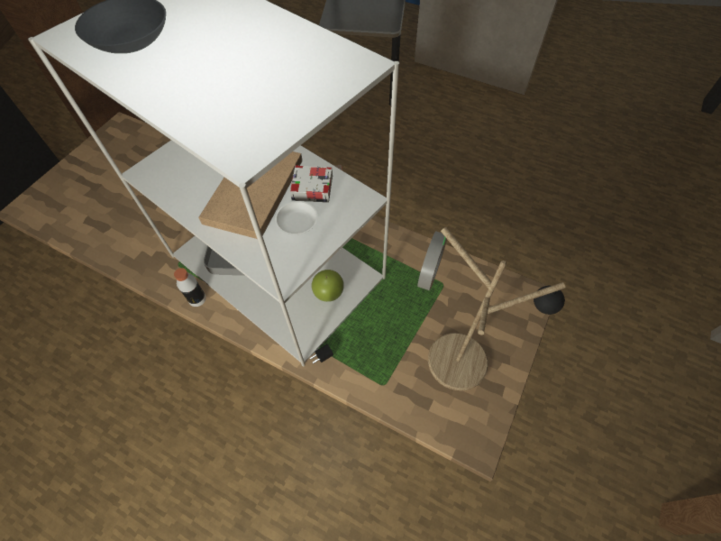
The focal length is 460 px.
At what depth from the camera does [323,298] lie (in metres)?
1.153

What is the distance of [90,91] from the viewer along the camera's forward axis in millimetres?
2218

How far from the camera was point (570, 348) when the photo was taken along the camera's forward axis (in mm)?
1944

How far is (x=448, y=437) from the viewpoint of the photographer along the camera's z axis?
3.360 ft

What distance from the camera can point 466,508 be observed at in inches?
64.23

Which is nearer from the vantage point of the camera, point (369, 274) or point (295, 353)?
point (295, 353)

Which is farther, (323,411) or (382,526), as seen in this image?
(323,411)

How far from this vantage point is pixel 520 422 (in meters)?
1.786

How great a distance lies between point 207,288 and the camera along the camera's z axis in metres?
1.234

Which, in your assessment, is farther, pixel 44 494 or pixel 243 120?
pixel 44 494

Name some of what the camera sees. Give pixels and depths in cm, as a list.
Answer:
- bowl [296,217]: 93.9 cm
- ball [550,302]: 86.8 cm
- box [311,184]: 95.3 cm

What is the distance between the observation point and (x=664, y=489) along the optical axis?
165.6 centimetres

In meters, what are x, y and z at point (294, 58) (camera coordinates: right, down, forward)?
(-0.103, -0.329, 0.708)

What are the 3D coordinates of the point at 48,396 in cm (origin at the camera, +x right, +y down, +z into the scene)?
(-127.5, 51.3, 186.6)

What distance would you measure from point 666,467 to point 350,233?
1.606 metres

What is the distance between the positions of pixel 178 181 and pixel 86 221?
0.556 m

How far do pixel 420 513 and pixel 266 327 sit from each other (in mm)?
969

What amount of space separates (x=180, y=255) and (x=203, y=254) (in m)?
0.063
